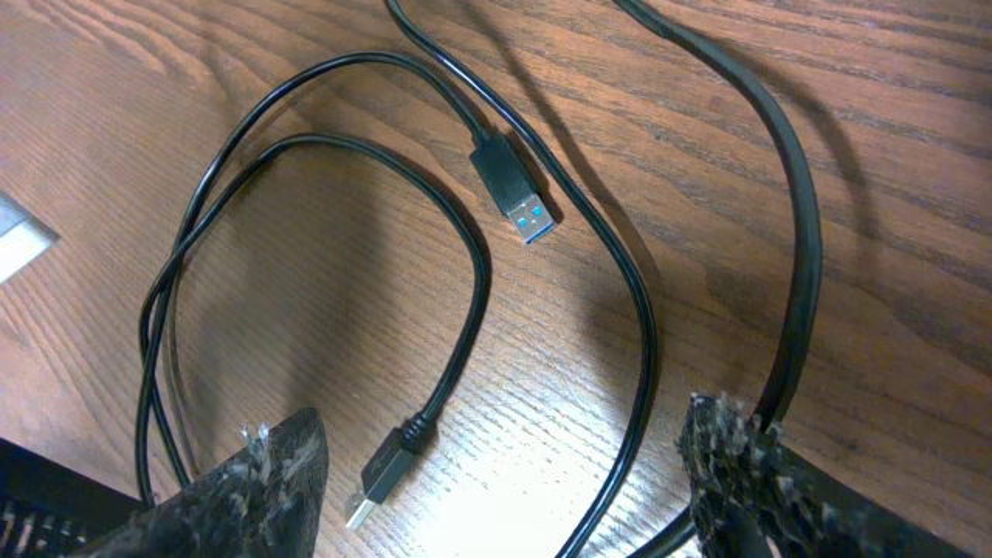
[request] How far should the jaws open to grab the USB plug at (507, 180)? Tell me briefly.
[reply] About 15 mm, judging by the image.
